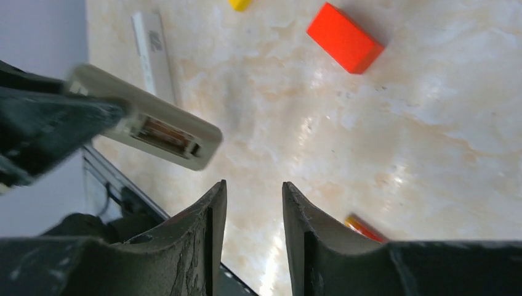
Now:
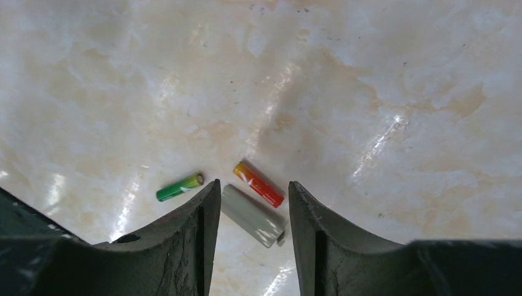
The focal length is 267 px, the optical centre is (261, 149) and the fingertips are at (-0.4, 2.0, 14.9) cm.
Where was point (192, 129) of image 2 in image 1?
[308, 189]
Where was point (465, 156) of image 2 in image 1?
out of view
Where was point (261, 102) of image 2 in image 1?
[359, 164]
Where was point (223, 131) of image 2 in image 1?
[332, 190]
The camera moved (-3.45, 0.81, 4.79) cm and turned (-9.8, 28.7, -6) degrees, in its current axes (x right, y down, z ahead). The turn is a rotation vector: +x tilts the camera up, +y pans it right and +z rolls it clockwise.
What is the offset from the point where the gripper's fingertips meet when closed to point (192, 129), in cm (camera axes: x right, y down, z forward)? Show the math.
Same point in image 1: (308, 189)
Lens distortion: small
With the camera's turn undone = (308, 189) rotated by (9.8, -28.7, 6) degrees = (168, 140)
Shift in x = 168 − 192 = -24 px
Pixels from centre = 168 − 261 = -93 px
Depth = (focal length × move right − pixels from centre × move ahead) / shift = (267 × (-3.45) − (-93) × 4.79) / (-24) = (-921.15 − (-445.47)) / (-24) = -475.68 / (-24) = 19.8 cm
Right of the camera = (x − centre x) × depth / focal length = (192 − 261) × 19.8 / 267 = -5.1 cm
Down from the camera = (y − centre y) × depth / focal length = (129 − 149) × 19.8 / 267 = -1.5 cm
Offset = (right, down, depth) − fingertips = (-5.1, -1.5, 19.8) − (-0.4, 2.0, 14.9) = (-4.7, -3.5, 4.9) cm
Between the fingers? no
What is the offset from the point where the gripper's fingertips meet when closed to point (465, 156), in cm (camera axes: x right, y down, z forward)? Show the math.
Same point in image 1: out of view, so can't triangulate
Depth ≈ 16.8 cm
Right of the camera ≈ 13.1 cm
Down from the camera ≈ 0.4 cm
Offset = (right, down, depth) − fingertips = (13.1, 0.4, 16.8) − (-0.4, 2.0, 14.9) = (13.5, -1.6, 1.9) cm
Between the fingers? no
